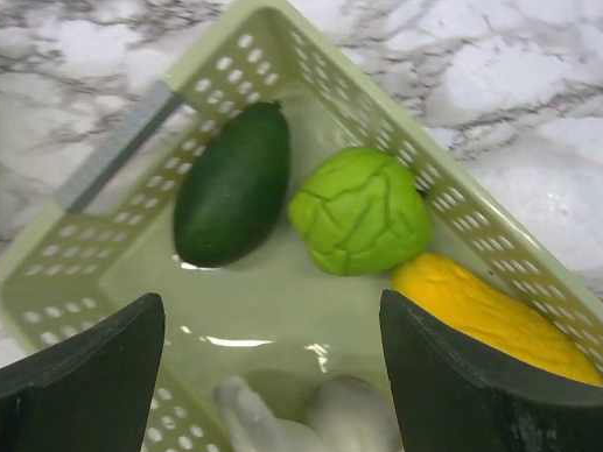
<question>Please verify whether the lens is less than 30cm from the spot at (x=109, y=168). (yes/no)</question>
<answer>Yes</answer>
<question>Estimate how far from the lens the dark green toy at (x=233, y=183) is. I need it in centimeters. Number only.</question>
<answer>23.6</answer>
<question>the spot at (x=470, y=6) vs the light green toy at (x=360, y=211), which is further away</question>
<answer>spot at (x=470, y=6)</answer>
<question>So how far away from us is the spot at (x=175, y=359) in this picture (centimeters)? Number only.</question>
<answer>29.1</answer>
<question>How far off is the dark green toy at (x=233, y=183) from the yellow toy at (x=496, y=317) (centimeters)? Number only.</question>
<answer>14.7</answer>
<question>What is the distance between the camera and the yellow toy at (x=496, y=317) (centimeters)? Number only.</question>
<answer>22.4</answer>
